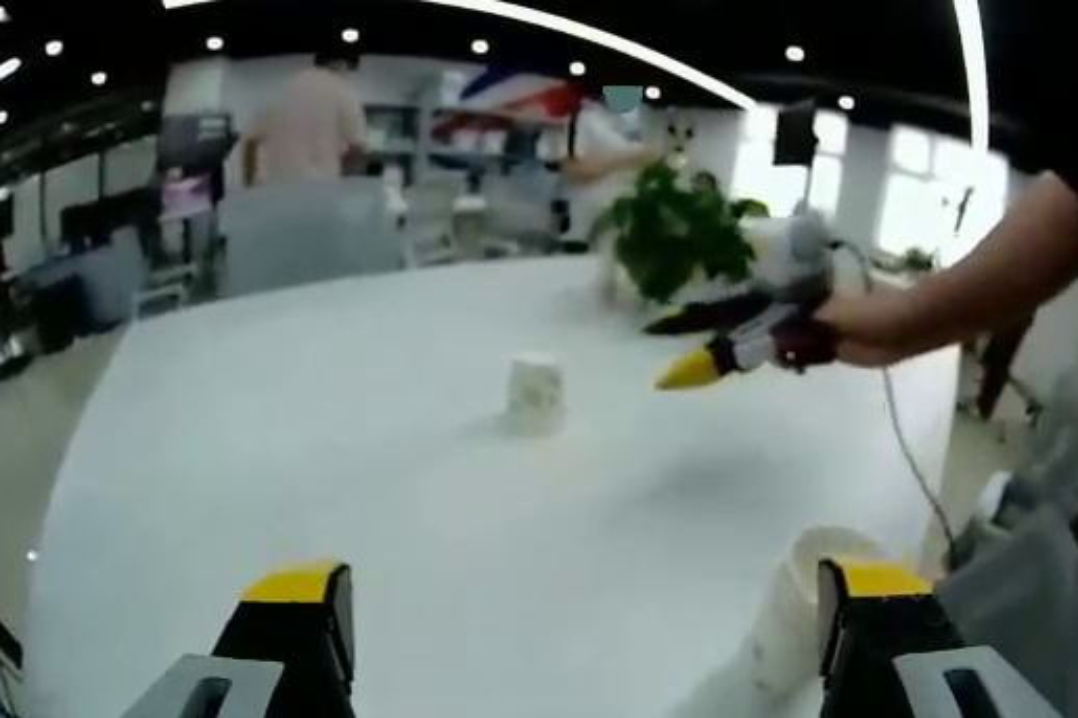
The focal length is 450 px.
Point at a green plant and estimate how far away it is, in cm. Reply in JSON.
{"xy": [675, 231], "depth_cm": 71.0}
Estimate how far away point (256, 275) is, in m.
0.842
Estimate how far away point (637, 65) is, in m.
5.264
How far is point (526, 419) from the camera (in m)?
0.477
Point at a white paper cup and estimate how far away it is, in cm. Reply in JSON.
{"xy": [536, 400], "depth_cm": 46.3}
